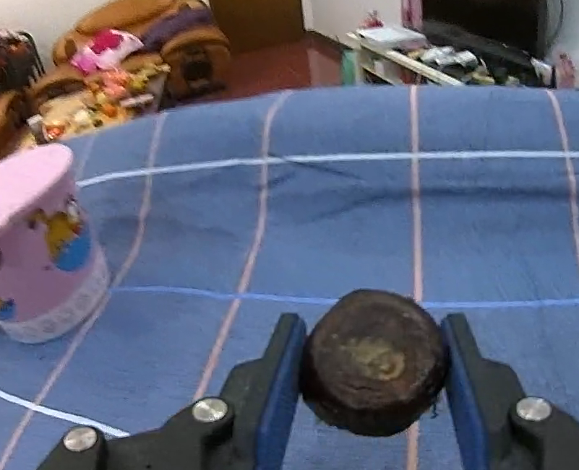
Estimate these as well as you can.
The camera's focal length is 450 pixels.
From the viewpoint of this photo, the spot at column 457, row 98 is 10in away.
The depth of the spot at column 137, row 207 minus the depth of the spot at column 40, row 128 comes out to -48in.
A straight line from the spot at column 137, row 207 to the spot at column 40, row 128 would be 61in long.
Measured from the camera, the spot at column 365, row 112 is 10in away.
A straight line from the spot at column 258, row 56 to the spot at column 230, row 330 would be 161in long.
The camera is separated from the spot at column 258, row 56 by 154in.
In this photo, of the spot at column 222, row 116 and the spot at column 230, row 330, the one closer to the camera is the spot at column 230, row 330.
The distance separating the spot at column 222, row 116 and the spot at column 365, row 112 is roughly 4in.
